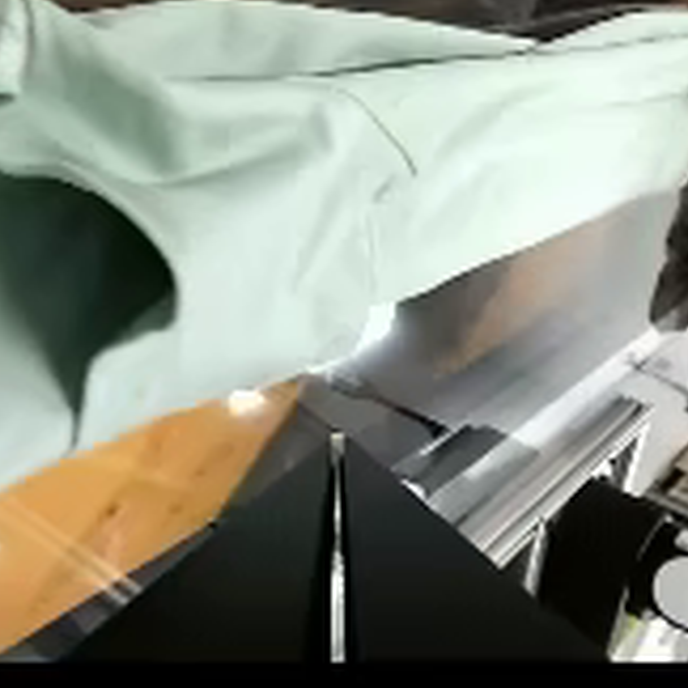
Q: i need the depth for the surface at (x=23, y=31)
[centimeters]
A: 26.5
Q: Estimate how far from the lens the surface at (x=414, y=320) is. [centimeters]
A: 55.7
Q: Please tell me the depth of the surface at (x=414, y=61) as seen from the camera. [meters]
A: 0.434
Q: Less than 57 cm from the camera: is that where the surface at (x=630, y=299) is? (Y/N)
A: N
